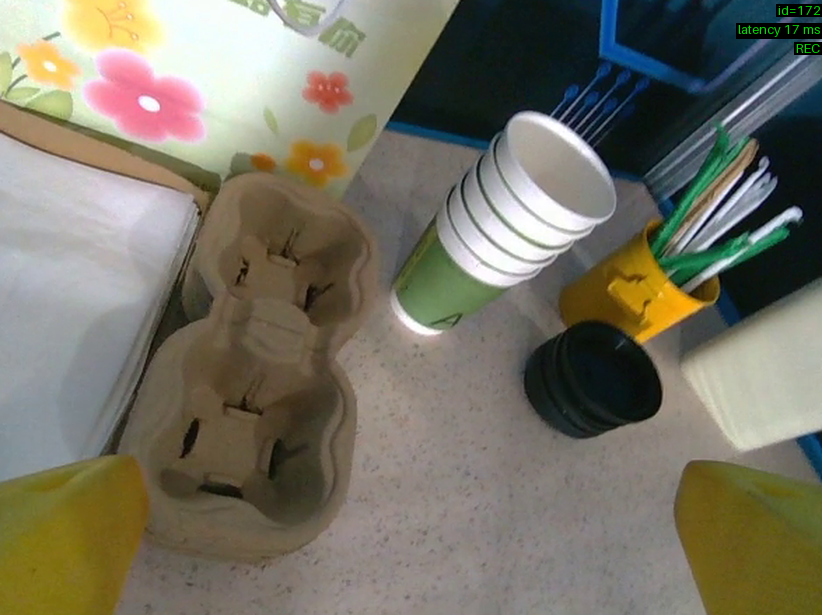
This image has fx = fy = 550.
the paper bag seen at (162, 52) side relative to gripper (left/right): left
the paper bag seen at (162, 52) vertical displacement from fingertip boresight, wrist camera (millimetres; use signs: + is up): 54
